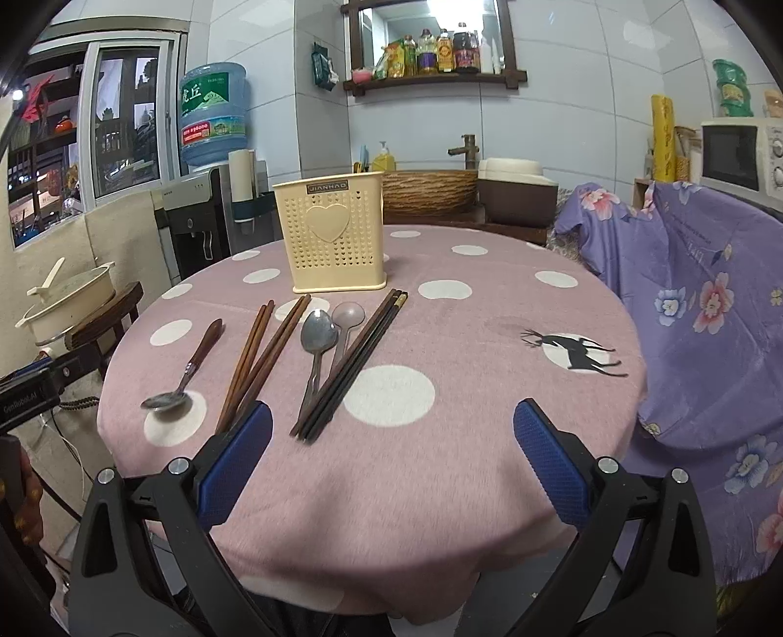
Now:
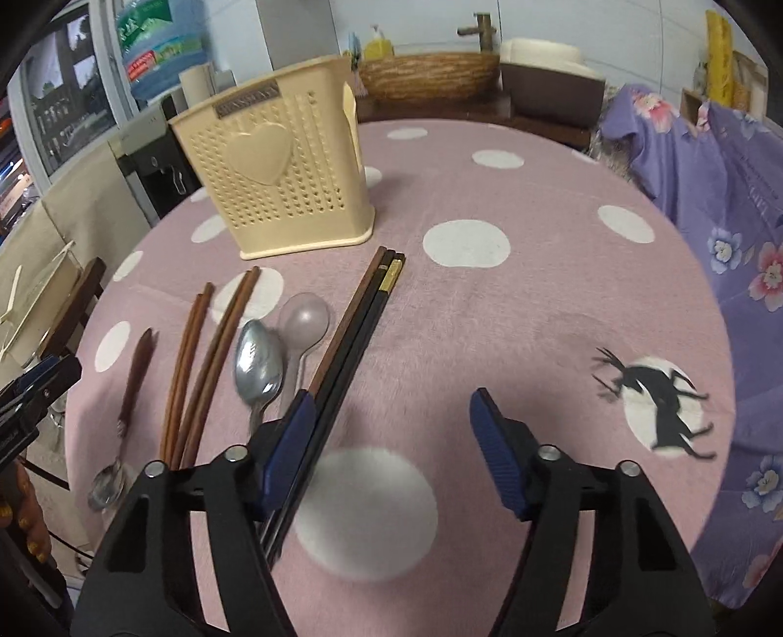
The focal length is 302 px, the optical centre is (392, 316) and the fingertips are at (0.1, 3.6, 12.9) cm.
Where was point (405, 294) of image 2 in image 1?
[408, 308]
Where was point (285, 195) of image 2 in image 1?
[337, 251]
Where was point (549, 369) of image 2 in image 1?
[493, 336]
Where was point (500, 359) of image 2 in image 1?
[464, 332]
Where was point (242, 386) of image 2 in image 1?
[309, 340]
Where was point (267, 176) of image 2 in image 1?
[329, 237]
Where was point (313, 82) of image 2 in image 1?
[369, 184]
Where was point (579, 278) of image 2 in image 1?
[515, 303]
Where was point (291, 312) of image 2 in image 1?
[340, 311]
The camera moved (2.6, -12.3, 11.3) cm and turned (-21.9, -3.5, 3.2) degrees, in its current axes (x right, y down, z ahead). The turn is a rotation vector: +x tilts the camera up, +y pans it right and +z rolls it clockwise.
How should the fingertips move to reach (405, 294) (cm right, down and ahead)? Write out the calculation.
In image 1: (408, 308)
Lens distortion: small
Corrected for the turn = (408, 308) rotated by (21.9, 3.5, -3.2) degrees = (425, 183)
Disparity in y = 183 - 294 = -111 px
Pixels from centre = 183 - 316 = -133 px
Depth = (focal length * move down - pixels from centre * move ahead) / disparity = (302 * (-12.3) - (-133) * 11.3) / (-111) = (-3714.6 - (-1502.9)) / (-111) = -2211.7 / (-111) = 19.9 cm
Right of the camera = (x - centre x) * depth / focal length = (405 - 392) * 19.9 / 302 = 0.9 cm
Down from the camera = (y - centre y) * depth / focal length = (294 - 316) * 19.9 / 302 = -1.4 cm
Offset = (right, down, depth) - fingertips = (0.9, -1.4, 19.9) - (0.1, 3.6, 12.9) = (0.8, -5.0, 7.0) cm
Would the fingertips close on that exact spot? no
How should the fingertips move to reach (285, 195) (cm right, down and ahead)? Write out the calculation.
In image 1: (337, 251)
Lens distortion: too large to triangulate
Depth by eye ~ 21.2 cm
Right of the camera ~ -8.4 cm
Down from the camera ~ -9.4 cm
Offset = (right, down, depth) - fingertips = (-8.4, -9.4, 21.2) - (0.1, 3.6, 12.9) = (-8.5, -13.0, 8.3) cm
Would the fingertips close on that exact spot? no
